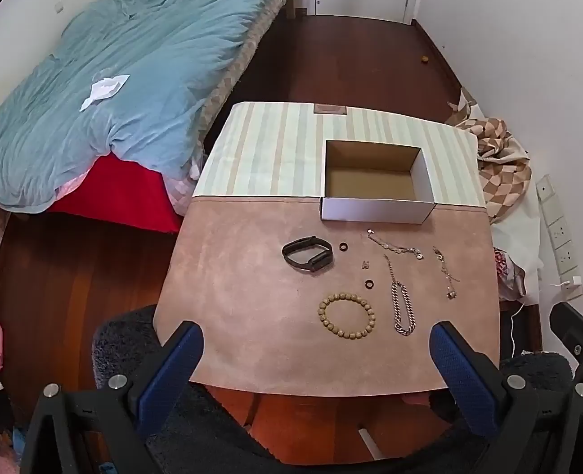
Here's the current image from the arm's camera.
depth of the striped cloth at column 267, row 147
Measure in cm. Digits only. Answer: 53.3
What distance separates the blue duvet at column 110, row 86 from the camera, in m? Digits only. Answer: 0.432
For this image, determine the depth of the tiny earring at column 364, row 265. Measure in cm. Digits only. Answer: 41.3
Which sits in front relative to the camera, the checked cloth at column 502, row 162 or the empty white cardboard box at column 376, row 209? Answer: empty white cardboard box
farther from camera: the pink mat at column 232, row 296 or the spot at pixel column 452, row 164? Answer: spot at pixel column 452, row 164
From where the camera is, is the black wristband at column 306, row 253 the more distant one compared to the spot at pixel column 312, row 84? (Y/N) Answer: N
